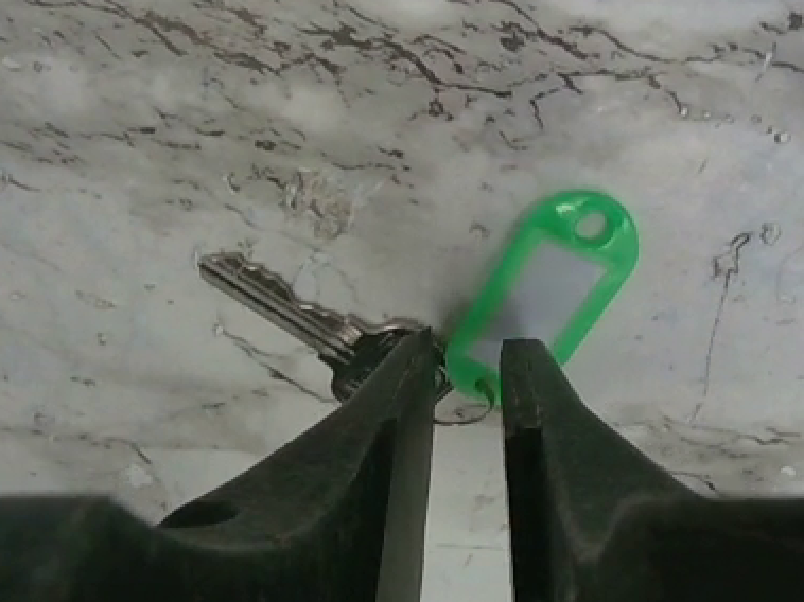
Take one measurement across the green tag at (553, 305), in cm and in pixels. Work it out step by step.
True span: about 2.2 cm
Opposite edges: (495, 267), (589, 330)
Span in pixels = sqrt((589 - 495)^2 + (330 - 267)^2) = 113 px
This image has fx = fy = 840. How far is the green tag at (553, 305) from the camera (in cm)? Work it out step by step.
Distance from the camera = focal length * true span / span in pixels = 840 * 2.2 / 113 = 16.4 cm
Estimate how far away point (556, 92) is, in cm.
13.6
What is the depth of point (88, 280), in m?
0.153
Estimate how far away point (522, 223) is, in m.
0.149
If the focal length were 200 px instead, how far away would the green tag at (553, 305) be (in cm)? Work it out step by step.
Distance from the camera = focal length * true span / span in pixels = 200 * 2.2 / 113 = 3.9 cm
